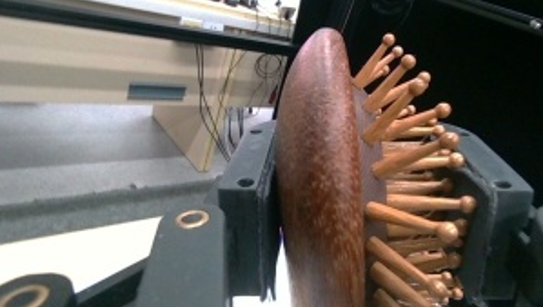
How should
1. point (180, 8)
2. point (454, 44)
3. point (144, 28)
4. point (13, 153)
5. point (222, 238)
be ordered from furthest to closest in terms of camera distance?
point (13, 153)
point (180, 8)
point (454, 44)
point (144, 28)
point (222, 238)

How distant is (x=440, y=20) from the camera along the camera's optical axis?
1.209m

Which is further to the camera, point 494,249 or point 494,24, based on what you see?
point 494,24

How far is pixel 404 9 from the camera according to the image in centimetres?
132.2

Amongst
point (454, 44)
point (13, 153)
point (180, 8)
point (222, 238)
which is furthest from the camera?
point (13, 153)

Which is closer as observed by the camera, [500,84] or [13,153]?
[500,84]

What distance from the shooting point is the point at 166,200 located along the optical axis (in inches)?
62.53

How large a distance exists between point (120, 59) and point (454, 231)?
4.722 ft

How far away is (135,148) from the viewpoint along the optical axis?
1.848m

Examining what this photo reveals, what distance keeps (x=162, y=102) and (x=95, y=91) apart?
0.786 feet

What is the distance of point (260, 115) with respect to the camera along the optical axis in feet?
6.262

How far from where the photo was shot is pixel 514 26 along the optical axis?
96.2cm

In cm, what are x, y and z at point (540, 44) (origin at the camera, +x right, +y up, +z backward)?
(71.5, 28.9, -95.8)

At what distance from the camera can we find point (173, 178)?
172.7 centimetres

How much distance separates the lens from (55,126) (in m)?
1.824

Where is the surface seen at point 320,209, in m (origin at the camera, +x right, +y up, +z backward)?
(0.009, -0.010, -0.073)

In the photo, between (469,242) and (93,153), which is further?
(93,153)

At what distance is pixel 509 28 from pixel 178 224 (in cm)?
122.0

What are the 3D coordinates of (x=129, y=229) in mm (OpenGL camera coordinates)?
(-172, -93, -513)

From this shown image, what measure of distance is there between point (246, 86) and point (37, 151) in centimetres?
84.6

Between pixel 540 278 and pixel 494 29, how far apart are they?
1.214 metres

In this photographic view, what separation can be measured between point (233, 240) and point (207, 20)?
4.716 ft

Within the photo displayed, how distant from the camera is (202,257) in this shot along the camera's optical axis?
2.61 inches
